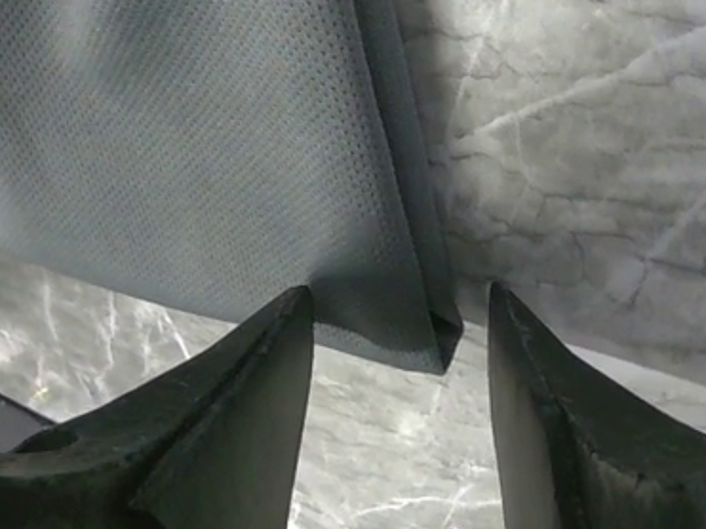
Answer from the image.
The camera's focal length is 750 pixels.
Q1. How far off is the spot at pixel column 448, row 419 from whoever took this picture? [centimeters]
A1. It's roughly 18.8 centimetres from the lens.

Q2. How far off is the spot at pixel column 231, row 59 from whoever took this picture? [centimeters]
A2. Roughly 12.9 centimetres.

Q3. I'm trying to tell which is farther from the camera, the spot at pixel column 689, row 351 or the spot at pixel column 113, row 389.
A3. Farther: the spot at pixel column 113, row 389

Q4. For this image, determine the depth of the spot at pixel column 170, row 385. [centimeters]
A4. I'd estimate 9.8 centimetres.

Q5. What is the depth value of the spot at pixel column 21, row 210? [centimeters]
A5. The spot at pixel column 21, row 210 sits about 20.3 centimetres away.

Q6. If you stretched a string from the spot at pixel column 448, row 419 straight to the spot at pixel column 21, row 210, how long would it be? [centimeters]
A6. Straight line: 12.3 centimetres.

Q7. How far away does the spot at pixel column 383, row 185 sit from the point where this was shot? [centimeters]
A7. 13.1 centimetres, roughly.

